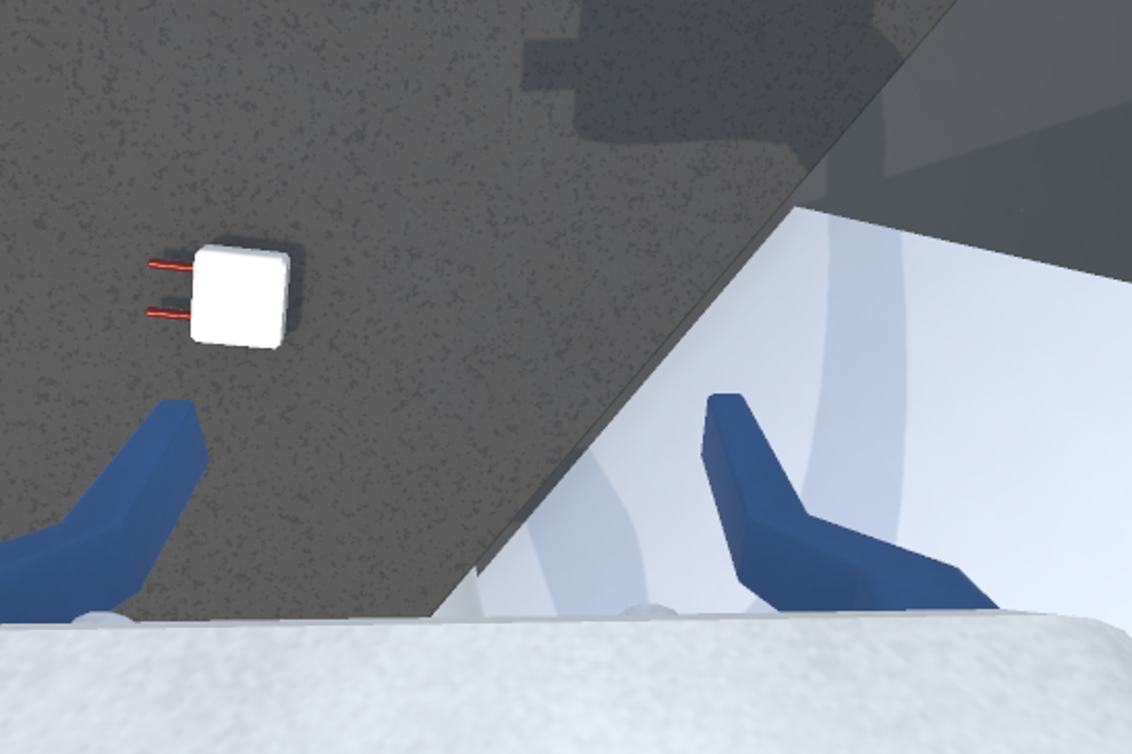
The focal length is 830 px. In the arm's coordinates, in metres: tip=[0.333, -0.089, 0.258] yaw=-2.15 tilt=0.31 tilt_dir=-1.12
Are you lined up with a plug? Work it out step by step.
Plug: at (233, 295)
Where the gripper would land: (407, 210)
Offset right in the image ≈ -0.067 m
Offset up in the image ≈ -0.028 m
Image right, in the arm's axes = (cos(yaw), sin(yaw)) = (cos(-2.15), sin(-2.15)) = (-0.547, -0.837)
Image up, in the arm's axes = (-sin(yaw), cos(yaw)) = (0.837, -0.547)
Move = offset right * image right + offset up * image up = -0.067 * (-0.547, -0.837) + (-0.028) * (0.837, -0.547) = (0.013, 0.071) m
Goal = tip + move = (0.333, -0.089) + (0.013, 0.071) = (0.346, -0.018) m
Length of the move = sqrt(0.013^2 + 0.071^2) = 0.072 m
Lined up (within 0.02 m)? 0.072 >= 0.02, so no
